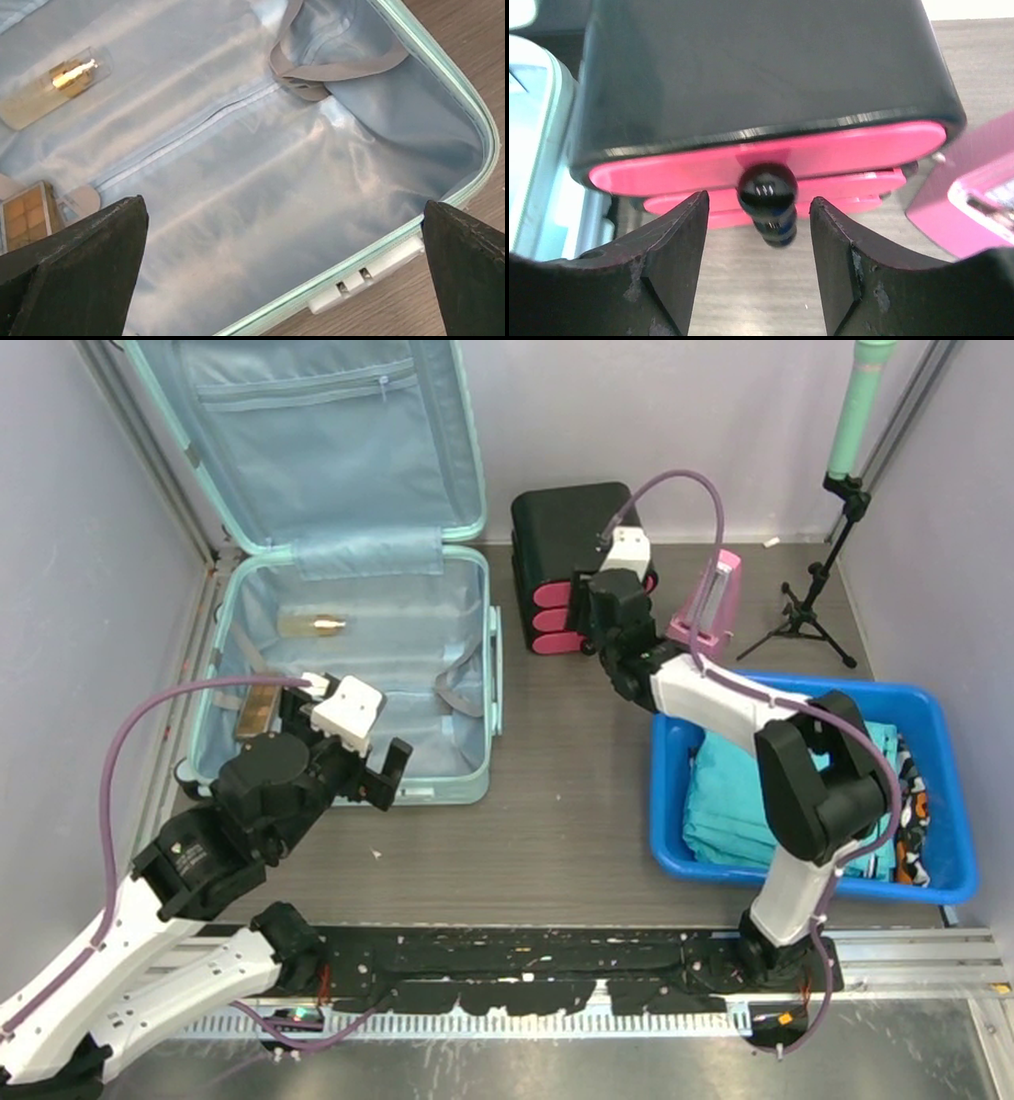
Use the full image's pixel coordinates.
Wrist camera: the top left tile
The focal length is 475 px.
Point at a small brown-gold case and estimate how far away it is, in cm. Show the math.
Position in the image: (30, 219)
Edge pixels: (2, 225), (55, 203)
Size in pixels = sqrt((55 - 2)^2 + (225 - 203)^2) = 57 px
True size ≈ 5.5 cm
Depth = focal length * true size / size in pixels = 475 * 5.5 / 57 = 45.8 cm
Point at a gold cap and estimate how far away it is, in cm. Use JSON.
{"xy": [52, 87], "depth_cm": 50.5}
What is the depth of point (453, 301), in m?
0.121
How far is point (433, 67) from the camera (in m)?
0.317
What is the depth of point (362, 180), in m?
0.403
